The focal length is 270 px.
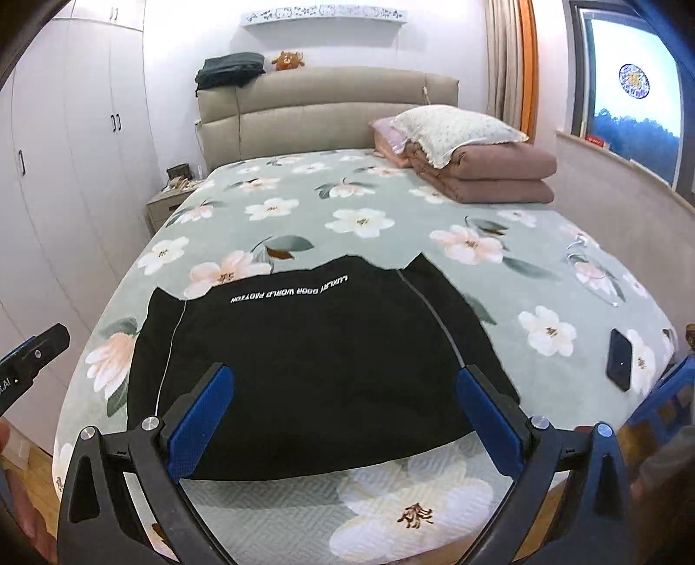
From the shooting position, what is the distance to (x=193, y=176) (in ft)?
5.517

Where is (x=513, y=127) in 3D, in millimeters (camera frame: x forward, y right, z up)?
(1441, 1249, 1221)

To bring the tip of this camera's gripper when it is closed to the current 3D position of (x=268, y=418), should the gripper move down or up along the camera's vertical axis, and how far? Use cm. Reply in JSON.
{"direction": "down", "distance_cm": 9.3}

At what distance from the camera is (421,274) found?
418mm

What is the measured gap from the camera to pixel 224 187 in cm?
109.9

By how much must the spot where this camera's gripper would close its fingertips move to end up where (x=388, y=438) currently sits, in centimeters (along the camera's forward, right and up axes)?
(10.9, 4.0, -11.4)

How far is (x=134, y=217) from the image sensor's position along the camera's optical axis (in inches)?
50.96

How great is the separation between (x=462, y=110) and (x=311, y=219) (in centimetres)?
94.6

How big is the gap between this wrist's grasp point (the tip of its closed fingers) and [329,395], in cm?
15.0

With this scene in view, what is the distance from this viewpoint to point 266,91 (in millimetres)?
1304

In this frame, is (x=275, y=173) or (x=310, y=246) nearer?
(x=310, y=246)

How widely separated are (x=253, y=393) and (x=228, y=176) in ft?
4.433

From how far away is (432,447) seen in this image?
0.248 metres

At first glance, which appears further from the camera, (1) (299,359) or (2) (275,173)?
(2) (275,173)

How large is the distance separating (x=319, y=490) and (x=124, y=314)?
1.807 ft

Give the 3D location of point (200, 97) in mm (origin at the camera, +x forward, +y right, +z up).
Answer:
(1210, -964, 1258)

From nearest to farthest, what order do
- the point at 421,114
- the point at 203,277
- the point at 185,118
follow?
the point at 203,277 → the point at 421,114 → the point at 185,118

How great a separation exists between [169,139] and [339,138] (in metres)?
1.323

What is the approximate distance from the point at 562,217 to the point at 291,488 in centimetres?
131.1

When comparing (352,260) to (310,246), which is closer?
(352,260)

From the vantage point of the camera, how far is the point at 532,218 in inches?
32.35

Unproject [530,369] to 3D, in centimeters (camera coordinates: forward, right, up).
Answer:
(34.7, 29.8, -13.0)

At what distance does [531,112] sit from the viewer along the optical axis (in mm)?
1251

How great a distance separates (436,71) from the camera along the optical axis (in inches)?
57.25

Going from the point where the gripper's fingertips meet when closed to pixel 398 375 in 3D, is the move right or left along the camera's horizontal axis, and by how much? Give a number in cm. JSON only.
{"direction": "right", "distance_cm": 5.5}

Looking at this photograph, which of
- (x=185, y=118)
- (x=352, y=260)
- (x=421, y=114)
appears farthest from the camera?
(x=185, y=118)

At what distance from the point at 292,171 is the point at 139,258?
85.5 cm
